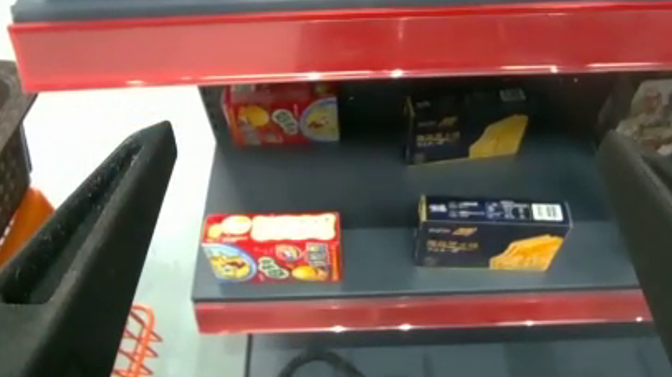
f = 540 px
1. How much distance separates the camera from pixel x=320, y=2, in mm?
Somewhere near 258mm.
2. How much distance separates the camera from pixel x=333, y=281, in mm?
Somewhere near 595mm.
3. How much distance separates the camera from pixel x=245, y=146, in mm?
Somewhere near 698mm.
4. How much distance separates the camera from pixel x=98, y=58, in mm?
Somewhere near 265mm.
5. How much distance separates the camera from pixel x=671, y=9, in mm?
Somewhere near 264mm.
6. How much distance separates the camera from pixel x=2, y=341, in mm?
Somewhere near 74mm.
